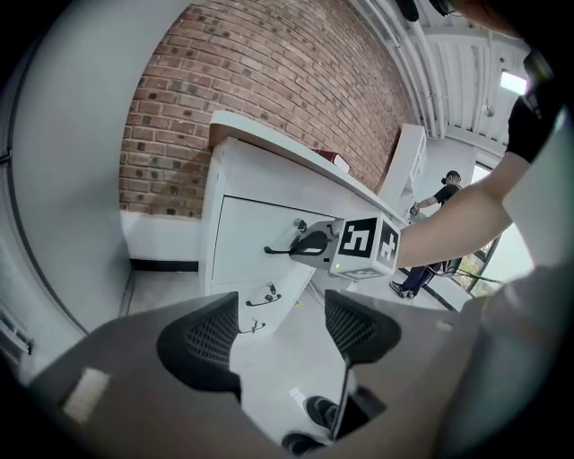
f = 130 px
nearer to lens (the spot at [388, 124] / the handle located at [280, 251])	handle located at [280, 251]
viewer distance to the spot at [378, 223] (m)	0.146
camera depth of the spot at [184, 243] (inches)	26.1
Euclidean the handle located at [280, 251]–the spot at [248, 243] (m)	0.072
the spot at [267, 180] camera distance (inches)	8.1
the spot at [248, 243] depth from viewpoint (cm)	25.0
